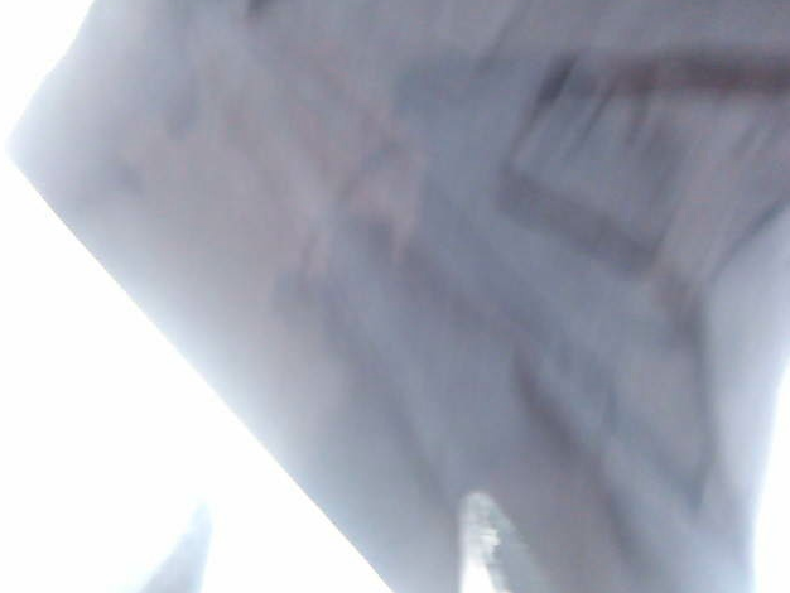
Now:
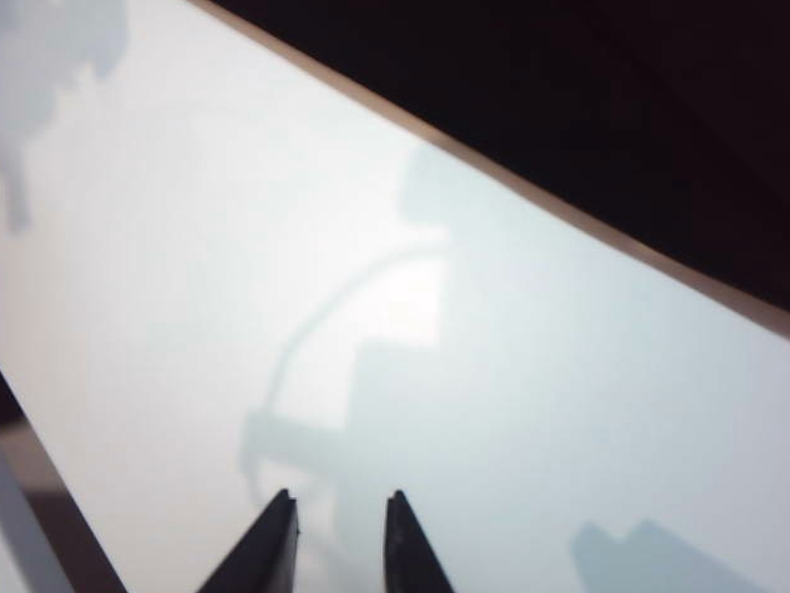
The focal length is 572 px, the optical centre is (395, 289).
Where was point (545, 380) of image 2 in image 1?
out of view
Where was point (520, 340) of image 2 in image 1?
out of view
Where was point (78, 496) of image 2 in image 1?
out of view
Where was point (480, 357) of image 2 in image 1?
out of view
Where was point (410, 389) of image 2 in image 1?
out of view
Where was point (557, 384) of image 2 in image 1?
out of view
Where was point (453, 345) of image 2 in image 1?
out of view
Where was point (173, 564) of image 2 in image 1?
out of view
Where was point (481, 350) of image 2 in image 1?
out of view
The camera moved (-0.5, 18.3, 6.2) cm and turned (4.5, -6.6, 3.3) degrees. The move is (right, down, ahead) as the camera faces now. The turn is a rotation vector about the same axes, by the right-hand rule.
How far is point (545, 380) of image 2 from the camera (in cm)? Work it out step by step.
Same point in image 1: out of view, so can't triangulate
Depth: about 16.5 cm
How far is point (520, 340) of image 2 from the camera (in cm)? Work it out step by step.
Same point in image 1: out of view, so can't triangulate
Depth: about 17.0 cm
